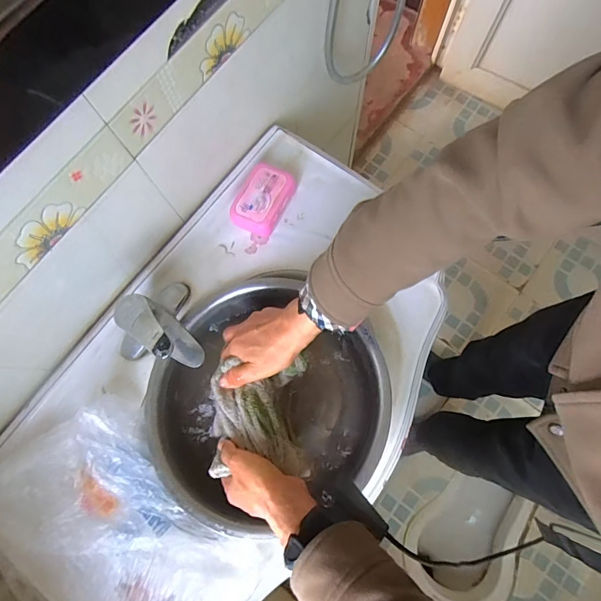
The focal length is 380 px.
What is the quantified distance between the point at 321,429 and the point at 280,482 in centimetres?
21.5

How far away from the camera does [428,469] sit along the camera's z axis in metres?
1.216

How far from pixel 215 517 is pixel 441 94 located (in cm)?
161.2

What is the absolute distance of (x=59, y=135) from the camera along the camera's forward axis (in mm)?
362

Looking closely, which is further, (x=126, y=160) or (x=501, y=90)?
(x=501, y=90)

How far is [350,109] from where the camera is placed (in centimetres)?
93.5

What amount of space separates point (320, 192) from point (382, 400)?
0.353 metres

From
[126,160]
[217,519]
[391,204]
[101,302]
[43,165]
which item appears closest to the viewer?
[391,204]

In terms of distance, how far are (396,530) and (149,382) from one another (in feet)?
3.143

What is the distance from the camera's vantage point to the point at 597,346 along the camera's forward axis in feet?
0.762

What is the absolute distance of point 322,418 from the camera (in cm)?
59.3

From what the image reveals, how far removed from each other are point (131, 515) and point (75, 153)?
468 millimetres

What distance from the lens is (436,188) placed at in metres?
0.290

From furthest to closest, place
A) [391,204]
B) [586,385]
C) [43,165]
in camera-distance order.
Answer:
1. [43,165]
2. [391,204]
3. [586,385]

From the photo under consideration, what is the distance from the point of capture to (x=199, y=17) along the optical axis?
1.376 ft

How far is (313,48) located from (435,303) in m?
0.467

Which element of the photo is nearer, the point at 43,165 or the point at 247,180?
the point at 43,165

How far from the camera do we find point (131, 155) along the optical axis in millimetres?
446

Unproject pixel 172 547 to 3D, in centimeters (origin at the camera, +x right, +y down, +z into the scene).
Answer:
(-17.4, 33.7, 51.9)

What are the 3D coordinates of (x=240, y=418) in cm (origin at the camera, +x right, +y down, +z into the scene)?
(-7.3, 14.4, 46.3)

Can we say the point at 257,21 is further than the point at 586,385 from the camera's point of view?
Yes

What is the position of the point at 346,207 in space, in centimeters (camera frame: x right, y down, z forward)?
(7.7, -15.4, 63.2)

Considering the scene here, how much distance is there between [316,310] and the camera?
0.396 metres
